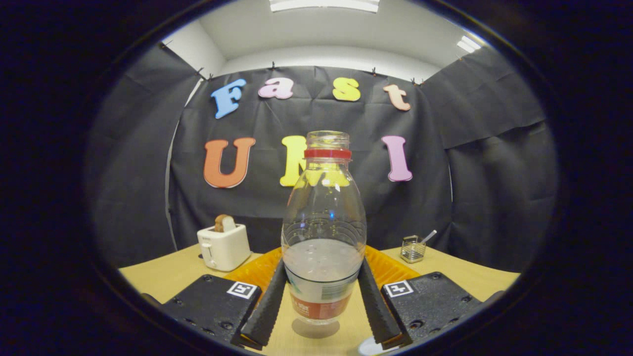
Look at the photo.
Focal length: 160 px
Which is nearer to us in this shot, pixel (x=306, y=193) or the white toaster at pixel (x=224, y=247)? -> That's pixel (x=306, y=193).
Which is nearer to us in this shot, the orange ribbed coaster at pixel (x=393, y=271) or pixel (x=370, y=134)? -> That's the orange ribbed coaster at pixel (x=393, y=271).
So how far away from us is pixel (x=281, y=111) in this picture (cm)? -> Approximately 83.2cm.
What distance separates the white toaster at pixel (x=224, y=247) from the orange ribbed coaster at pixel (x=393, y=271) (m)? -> approx 0.501m
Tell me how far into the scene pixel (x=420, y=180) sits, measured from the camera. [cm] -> Pixel (x=420, y=180) sits about 83.8cm away.
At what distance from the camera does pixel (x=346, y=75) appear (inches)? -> The depth is 36.6in.
